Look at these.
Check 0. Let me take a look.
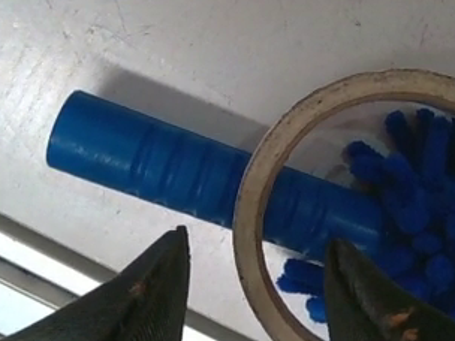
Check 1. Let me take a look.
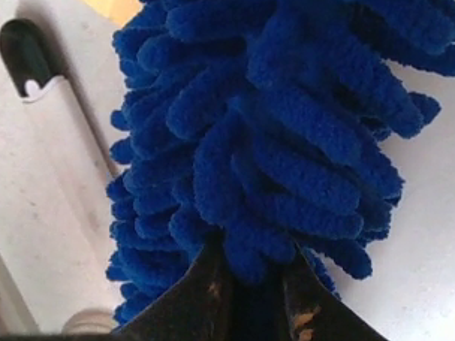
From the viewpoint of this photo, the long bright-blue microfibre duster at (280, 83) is 113 mm away.
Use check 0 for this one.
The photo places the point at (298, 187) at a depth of 174 mm.
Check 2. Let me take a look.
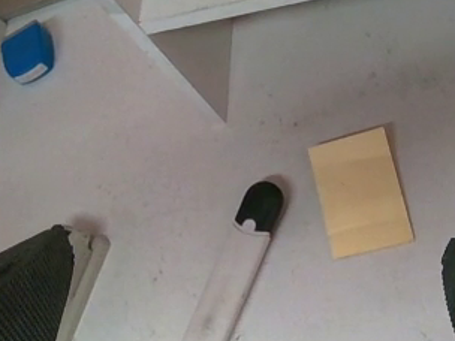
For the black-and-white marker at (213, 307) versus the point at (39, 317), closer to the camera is the point at (39, 317).
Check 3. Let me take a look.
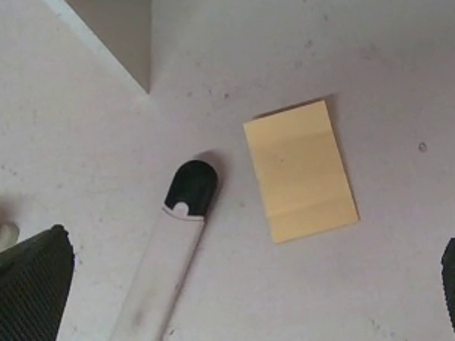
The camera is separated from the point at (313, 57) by 376 mm.
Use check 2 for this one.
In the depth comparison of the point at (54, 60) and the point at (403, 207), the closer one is the point at (403, 207).
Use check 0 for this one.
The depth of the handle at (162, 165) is 172 mm.
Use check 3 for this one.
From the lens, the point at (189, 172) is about 356 mm away.
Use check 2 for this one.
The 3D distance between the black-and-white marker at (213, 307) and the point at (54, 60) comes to 292 mm.
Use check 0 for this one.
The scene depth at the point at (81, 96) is 175 mm.
